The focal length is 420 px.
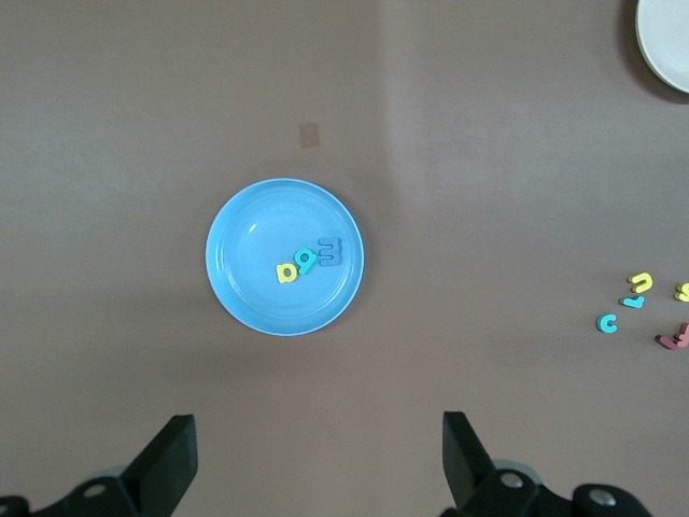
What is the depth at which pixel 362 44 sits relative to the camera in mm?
516

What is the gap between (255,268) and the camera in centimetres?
54.2

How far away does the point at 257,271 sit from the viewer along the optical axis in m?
0.54

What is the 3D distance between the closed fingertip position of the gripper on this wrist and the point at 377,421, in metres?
0.44

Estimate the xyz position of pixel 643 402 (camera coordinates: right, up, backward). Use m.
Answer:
(0.403, -0.190, -0.564)

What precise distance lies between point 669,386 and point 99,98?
2.758 ft

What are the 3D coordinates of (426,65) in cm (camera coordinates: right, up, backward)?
(9.8, 24.7, -51.8)

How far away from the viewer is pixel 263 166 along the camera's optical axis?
533 mm

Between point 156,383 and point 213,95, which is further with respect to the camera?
point 156,383

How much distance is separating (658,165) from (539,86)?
0.18 m

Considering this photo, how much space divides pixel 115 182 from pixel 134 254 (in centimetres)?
9.6

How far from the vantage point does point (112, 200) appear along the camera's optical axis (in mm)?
539

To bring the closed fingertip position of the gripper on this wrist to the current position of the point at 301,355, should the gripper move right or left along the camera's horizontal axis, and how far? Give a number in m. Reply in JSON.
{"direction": "left", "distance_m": 0.051}

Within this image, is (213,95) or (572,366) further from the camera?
(572,366)

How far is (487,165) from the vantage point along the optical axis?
20.91 inches

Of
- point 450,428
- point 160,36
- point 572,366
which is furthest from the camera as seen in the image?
point 572,366

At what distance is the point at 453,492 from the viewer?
0.13 metres

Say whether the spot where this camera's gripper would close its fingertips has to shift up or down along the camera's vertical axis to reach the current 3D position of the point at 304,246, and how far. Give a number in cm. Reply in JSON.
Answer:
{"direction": "up", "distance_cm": 8.4}

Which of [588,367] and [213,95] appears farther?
[588,367]

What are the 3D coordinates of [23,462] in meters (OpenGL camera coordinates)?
(-0.454, -0.279, -0.580)

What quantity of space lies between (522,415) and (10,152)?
29.92 inches

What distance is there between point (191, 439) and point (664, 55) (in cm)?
65.2

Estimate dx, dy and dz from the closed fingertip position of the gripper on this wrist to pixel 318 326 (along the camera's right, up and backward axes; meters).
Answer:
(-0.027, -0.019, -0.366)

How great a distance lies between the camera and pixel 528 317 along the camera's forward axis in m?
0.55

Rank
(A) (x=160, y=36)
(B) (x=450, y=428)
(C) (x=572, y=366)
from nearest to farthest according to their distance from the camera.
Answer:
(B) (x=450, y=428) < (A) (x=160, y=36) < (C) (x=572, y=366)

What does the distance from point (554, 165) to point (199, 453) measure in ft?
2.02

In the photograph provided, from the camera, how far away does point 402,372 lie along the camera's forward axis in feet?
1.84
